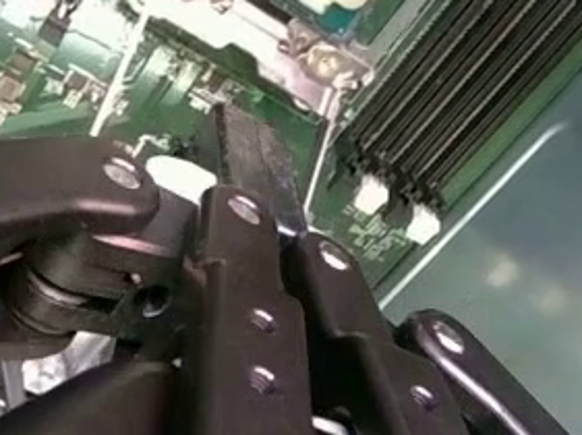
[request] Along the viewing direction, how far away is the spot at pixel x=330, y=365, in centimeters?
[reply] About 10.6 cm.
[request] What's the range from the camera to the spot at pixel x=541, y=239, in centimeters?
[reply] Estimated at 23.9 cm.
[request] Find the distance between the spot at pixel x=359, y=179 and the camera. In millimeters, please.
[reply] About 247 mm.
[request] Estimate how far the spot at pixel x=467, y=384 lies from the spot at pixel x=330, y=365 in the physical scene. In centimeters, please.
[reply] Estimated: 2.1 cm.
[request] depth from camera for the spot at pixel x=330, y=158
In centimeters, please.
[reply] About 26.0 cm from the camera.
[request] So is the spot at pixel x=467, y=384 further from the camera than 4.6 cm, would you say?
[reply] Yep
